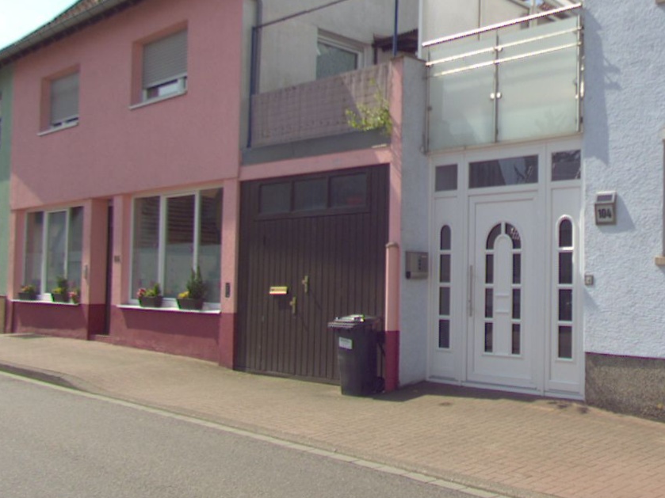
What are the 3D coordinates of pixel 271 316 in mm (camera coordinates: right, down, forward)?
(-821, 933, 11660)

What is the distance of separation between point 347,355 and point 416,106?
3.05m

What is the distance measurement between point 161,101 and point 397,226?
6190 millimetres

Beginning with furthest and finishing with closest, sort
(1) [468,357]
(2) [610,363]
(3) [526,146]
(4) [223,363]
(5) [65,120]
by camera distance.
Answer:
(5) [65,120]
(4) [223,363]
(1) [468,357]
(3) [526,146]
(2) [610,363]

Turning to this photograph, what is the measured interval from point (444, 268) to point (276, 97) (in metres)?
3.81

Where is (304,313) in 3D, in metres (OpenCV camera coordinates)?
(-0.34, 0.86, 10.99)

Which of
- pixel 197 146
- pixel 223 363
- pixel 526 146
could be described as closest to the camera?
pixel 526 146

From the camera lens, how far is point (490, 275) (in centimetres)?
921

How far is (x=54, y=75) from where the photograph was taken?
721 inches

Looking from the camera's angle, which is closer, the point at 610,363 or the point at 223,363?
the point at 610,363

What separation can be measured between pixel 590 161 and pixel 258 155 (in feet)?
17.7

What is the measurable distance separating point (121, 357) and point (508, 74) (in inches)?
302

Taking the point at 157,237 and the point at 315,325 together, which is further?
the point at 157,237

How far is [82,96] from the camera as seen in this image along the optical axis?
17054mm

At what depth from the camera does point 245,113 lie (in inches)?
483

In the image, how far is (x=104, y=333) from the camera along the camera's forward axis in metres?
15.7

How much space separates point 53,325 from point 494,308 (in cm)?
1121

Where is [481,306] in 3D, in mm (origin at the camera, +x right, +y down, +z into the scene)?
(1763, 657, 9235)

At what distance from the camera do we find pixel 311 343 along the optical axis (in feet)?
35.5

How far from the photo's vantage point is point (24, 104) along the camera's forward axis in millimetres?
18997

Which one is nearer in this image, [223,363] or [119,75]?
[223,363]

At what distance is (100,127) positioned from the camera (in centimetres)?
1599

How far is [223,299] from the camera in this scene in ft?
40.7
